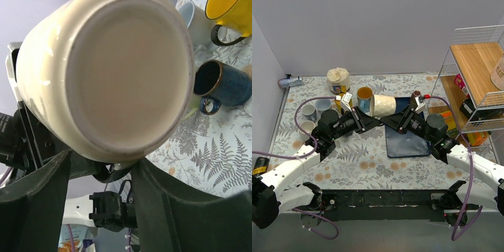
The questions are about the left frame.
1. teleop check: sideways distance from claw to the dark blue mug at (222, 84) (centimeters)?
Right 18.6cm
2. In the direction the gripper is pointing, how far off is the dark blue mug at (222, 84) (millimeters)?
174mm
